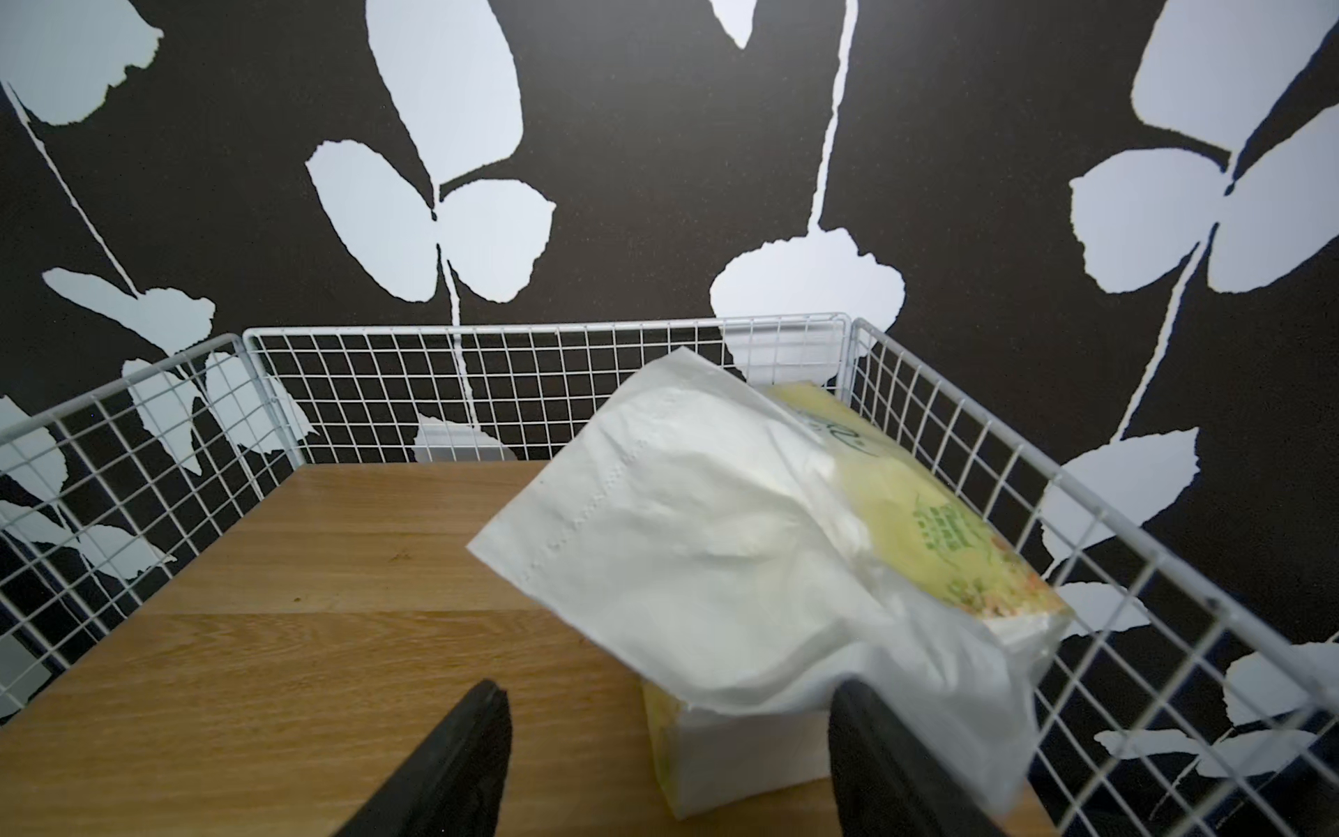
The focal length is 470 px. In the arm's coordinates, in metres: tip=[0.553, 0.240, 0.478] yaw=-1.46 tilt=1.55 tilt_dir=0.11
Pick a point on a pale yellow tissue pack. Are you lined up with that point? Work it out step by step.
Pale yellow tissue pack: pixel (906, 508)
Going straight down, the gripper lands at: (671, 807)
Gap right in the picture ≈ 0.061 m
Gap up in the picture ≈ 0.036 m
Picture right, in the arm's axes = (cos(yaw), sin(yaw)) = (cos(-1.46), sin(-1.46)) = (0.111, -0.994)
Picture up, in the arm's axes = (-sin(yaw), cos(yaw)) = (0.994, 0.111)
Move = gap right · picture right + gap up · picture up = 0.061 · (0.111, -0.994) + 0.036 · (0.994, 0.111) = (0.043, -0.057) m
New position = tip + move = (0.553, 0.240) + (0.043, -0.057) = (0.596, 0.183) m
Length of the move = √(0.043² + (-0.057)²) = 0.071 m
Lined up (within 0.02 m)? 0.071 ≥ 0.02, so no
